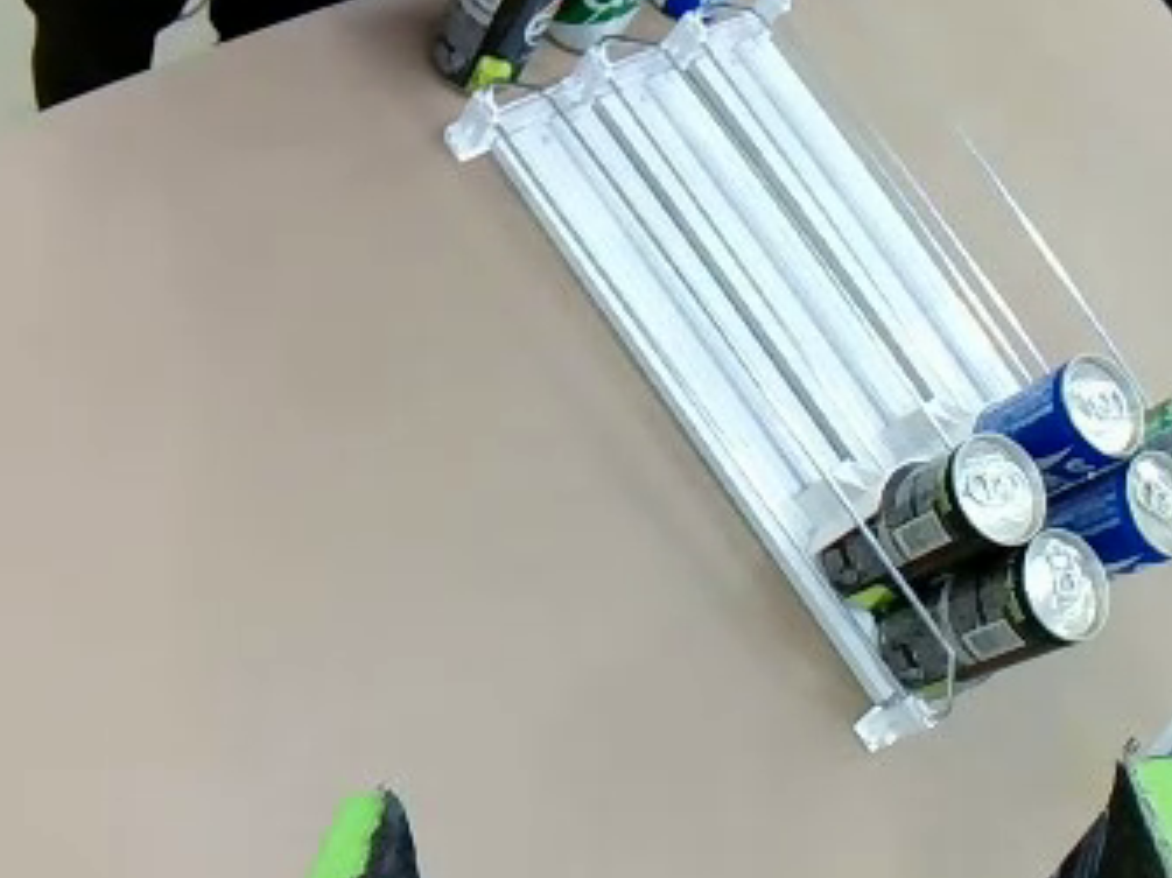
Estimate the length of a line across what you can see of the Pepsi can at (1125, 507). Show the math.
Physical size ≈ 4.7 cm
Edges: (1109, 472), (1152, 564)
Apparent size = √((1152 − 1109)² + (564 − 472)²) = 102 px
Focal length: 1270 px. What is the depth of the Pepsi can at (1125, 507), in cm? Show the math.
Depth = focal length × physical size / apparent size = 1270 × 4.7 / 102 = 58.5 cm
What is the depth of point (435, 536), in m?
0.551
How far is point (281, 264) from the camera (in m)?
0.561
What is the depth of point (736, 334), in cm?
65.6
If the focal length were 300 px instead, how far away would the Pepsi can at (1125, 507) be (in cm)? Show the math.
Depth = focal length × physical size / apparent size = 300 × 4.7 / 102 = 13.8 cm
